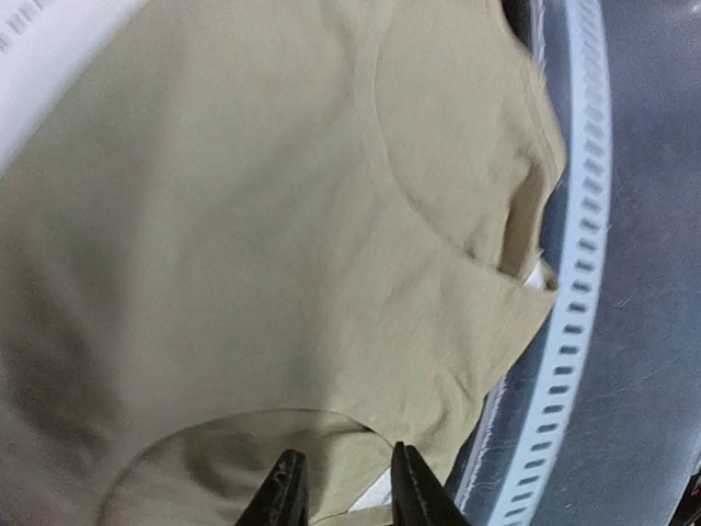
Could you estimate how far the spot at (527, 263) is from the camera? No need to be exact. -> It's 16 cm away.
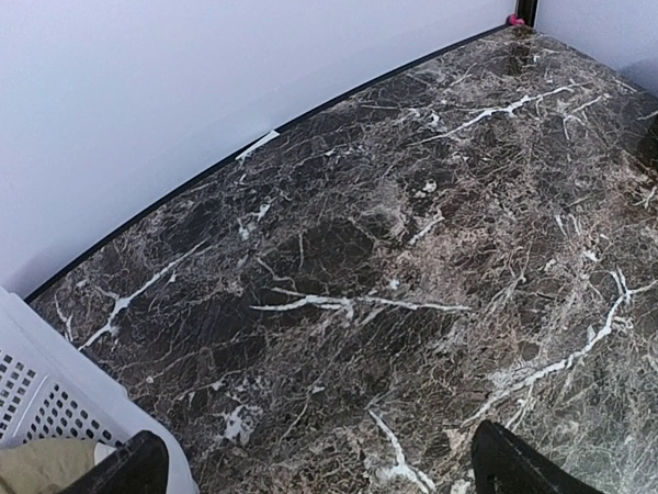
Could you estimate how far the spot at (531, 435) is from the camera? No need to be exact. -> It's 21 cm away.
